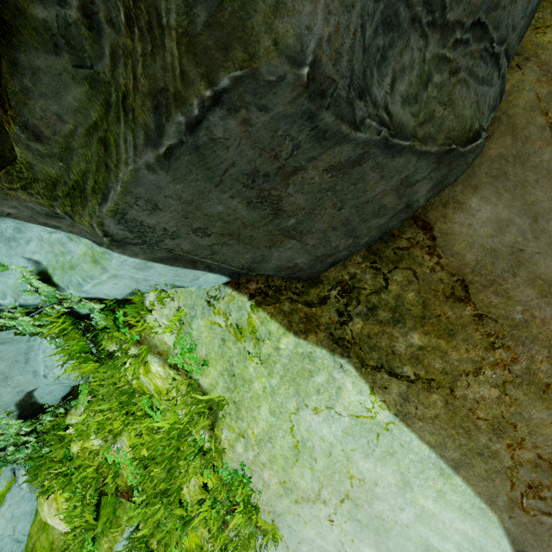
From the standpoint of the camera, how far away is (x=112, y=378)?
4.88 m

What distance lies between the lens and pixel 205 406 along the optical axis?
3.62m

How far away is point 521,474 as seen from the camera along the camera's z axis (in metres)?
2.61

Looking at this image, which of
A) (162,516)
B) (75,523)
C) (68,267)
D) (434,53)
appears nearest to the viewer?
(434,53)

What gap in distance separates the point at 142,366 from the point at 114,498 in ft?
11.5

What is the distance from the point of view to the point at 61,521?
5.72 meters

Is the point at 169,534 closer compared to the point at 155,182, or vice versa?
the point at 155,182

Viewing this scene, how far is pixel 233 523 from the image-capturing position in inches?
140

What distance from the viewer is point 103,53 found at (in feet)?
3.77

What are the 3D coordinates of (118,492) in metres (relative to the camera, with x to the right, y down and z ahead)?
(-3.05, 4.21, 5.36)

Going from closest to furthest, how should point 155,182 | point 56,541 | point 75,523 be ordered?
point 155,182
point 75,523
point 56,541

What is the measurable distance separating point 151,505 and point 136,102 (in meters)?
5.89

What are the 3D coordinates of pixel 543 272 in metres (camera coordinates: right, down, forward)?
(2.73, -0.04, 2.81)

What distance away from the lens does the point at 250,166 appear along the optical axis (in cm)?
154

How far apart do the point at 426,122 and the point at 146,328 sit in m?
3.52

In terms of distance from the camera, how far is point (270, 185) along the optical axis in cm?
172

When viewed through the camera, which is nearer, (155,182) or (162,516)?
(155,182)

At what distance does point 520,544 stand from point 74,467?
22.3ft

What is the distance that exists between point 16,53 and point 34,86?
131 mm

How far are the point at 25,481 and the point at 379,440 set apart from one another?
7866mm

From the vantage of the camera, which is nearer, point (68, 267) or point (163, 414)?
point (68, 267)

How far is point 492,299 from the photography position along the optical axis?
276cm

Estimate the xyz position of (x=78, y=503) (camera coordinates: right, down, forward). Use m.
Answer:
(-3.88, 4.47, 5.43)
